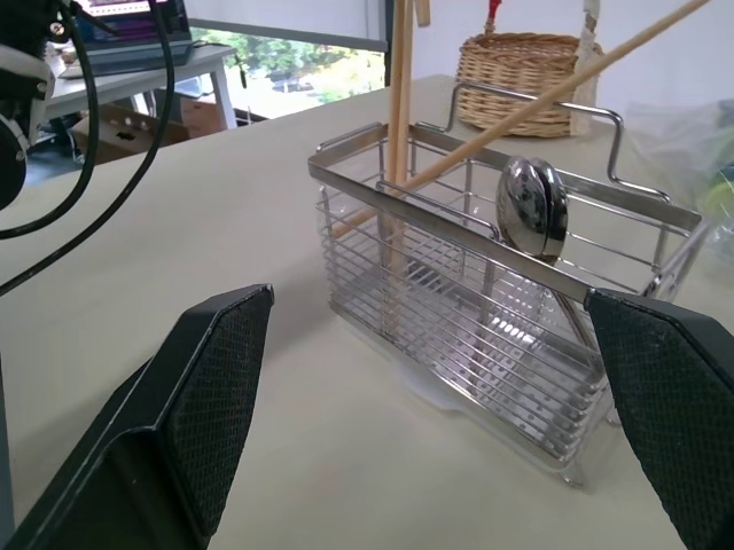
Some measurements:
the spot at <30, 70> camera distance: 0.26 m
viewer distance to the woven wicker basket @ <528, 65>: 0.60 m
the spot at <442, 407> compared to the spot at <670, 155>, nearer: the spot at <442, 407>
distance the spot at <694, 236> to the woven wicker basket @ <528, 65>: 0.48 m
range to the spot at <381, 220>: 0.25 m
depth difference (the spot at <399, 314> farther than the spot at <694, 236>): 0.09 m
